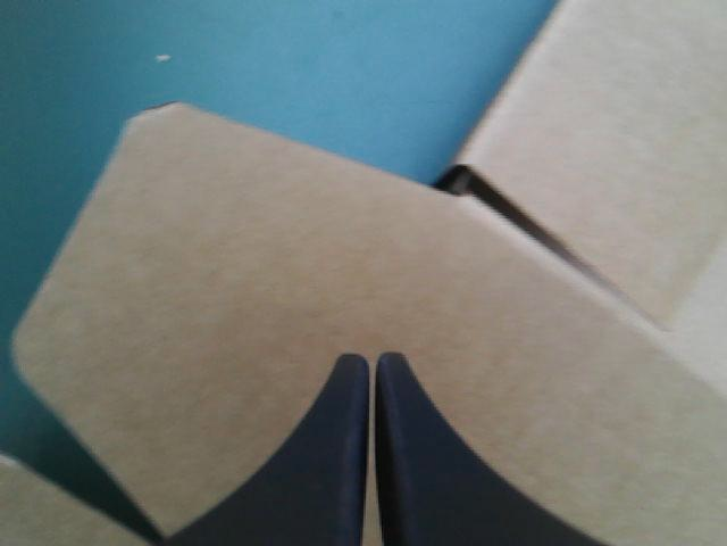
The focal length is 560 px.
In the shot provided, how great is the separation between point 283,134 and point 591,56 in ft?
0.51

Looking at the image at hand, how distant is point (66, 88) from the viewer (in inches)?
10.66

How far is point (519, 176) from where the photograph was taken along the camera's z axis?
27.0 cm

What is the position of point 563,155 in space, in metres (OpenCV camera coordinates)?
(0.098, -0.044, 0.273)

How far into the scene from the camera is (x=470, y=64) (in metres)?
0.28

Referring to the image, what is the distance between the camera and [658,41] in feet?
0.93

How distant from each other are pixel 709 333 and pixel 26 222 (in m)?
0.33

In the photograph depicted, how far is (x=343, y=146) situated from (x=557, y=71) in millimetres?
111

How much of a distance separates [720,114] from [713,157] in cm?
2.2

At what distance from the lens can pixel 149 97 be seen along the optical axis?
0.27 m

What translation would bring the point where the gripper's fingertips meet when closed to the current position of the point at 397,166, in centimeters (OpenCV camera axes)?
(1.6, -7.2, 15.5)

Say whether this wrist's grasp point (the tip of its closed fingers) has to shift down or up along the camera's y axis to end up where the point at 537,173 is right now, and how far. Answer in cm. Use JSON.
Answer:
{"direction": "up", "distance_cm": 6.7}

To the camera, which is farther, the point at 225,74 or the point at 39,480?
the point at 225,74

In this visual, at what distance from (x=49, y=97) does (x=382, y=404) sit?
249mm

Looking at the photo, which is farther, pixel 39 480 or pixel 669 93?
pixel 669 93

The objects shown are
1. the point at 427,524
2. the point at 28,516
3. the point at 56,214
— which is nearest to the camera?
the point at 427,524

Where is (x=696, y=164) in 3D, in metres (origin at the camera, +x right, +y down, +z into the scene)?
(0.164, -0.040, 0.278)

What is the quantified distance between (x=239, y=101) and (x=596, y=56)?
17.7cm

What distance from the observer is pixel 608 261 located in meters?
0.27

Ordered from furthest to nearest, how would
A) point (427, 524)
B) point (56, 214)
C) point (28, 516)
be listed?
point (56, 214) > point (28, 516) > point (427, 524)

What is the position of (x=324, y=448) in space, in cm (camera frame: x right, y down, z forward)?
(-0.6, 2.9, 8.2)

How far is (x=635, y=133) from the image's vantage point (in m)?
0.28

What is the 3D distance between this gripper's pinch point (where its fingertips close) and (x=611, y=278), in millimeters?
187

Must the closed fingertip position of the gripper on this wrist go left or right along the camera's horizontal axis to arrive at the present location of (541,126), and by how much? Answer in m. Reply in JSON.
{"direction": "right", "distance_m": 0.086}

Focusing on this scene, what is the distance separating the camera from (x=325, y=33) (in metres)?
0.28

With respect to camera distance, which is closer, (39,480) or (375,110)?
(39,480)

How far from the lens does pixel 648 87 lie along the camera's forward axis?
280 millimetres
